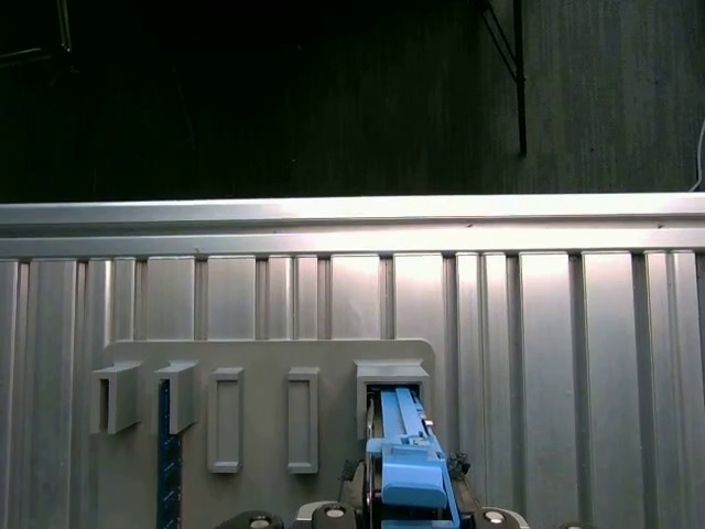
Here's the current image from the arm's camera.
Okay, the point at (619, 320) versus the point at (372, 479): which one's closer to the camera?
The point at (372, 479).
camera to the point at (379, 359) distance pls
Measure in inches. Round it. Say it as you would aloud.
Ten inches.
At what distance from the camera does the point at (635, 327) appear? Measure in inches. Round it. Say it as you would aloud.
Eleven inches.
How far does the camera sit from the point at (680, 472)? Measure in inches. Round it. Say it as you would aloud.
Eleven inches.
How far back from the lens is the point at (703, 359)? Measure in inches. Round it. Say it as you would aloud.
Eleven inches.
